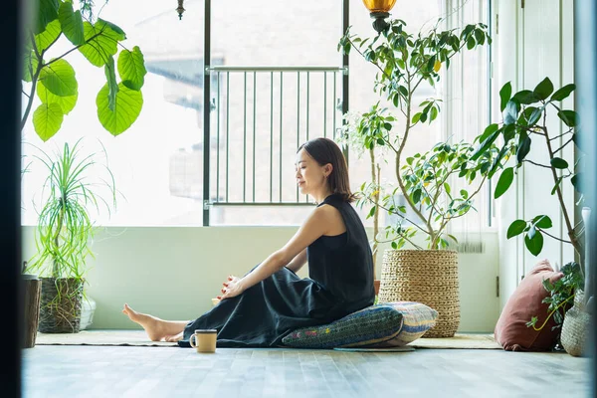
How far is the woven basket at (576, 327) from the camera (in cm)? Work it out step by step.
Endpoints: (580, 290), (571, 355)
Real span ≈ 25.8 cm
Apparent span = √((580 − 571)² + (355 − 290)²) = 66 px
Focal length ≈ 720 px
Distance = focal length × real span ÷ apparent span = 720 × 25.8 ÷ 66 = 281.5 cm
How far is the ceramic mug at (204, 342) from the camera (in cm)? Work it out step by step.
Endpoints: (189, 341), (216, 341)
Real span ≈ 10.8 cm
Apparent span = 216 − 189 = 27 px
Distance = focal length × real span ÷ apparent span = 720 × 10.8 ÷ 27 = 288.0 cm
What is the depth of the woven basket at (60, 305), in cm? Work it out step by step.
Endpoints: (60, 277), (60, 333)
Real span ≈ 30.1 cm
Apparent span = 333 − 277 = 56 px
Distance = focal length × real span ÷ apparent span = 720 × 30.1 ÷ 56 = 387.0 cm
